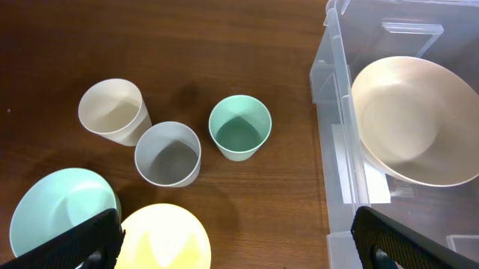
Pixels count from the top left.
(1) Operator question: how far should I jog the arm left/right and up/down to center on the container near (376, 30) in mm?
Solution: 201 to the right / 55 up
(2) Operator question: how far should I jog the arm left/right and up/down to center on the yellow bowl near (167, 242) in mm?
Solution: 97 to the left / 199 down
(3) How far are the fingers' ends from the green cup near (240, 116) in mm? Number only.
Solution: 271
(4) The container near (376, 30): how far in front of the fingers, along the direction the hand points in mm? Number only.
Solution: 317
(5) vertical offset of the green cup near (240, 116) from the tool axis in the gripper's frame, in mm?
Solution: 61 down
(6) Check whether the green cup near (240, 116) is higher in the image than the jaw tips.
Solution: yes
